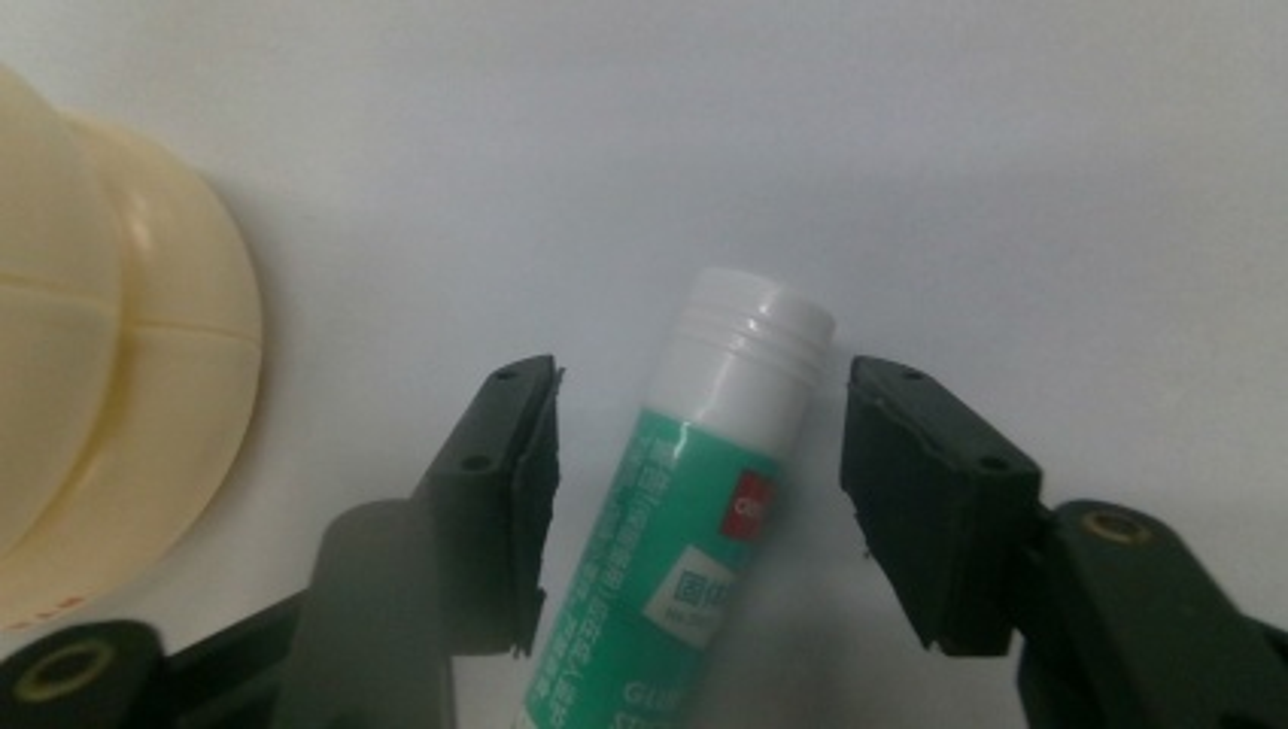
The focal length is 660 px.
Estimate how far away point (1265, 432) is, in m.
0.11
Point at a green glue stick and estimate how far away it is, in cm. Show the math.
Position in the image: (691, 548)
Edge pixels: (610, 490), (759, 550)
Size in pixels = √((759 − 610)² + (550 − 490)²) = 161 px
Actual size ≈ 2.6 cm
Distance from the camera = focal length × actual size ÷ size in pixels = 660 × 2.6 ÷ 161 = 10.7 cm
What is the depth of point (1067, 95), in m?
0.12
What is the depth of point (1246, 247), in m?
0.11
